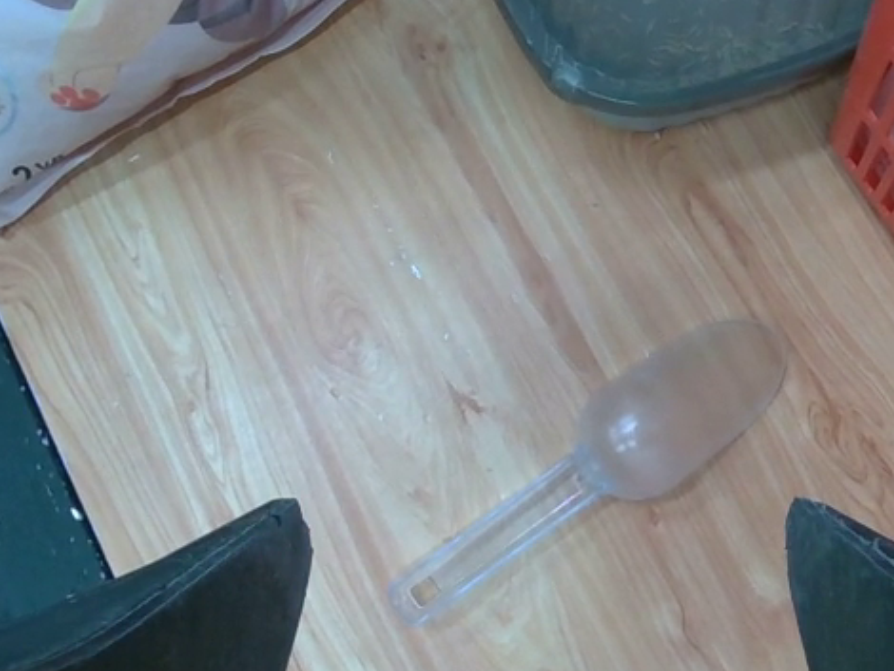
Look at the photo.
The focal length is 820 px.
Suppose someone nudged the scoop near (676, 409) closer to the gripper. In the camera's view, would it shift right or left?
left

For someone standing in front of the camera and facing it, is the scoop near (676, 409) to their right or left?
left

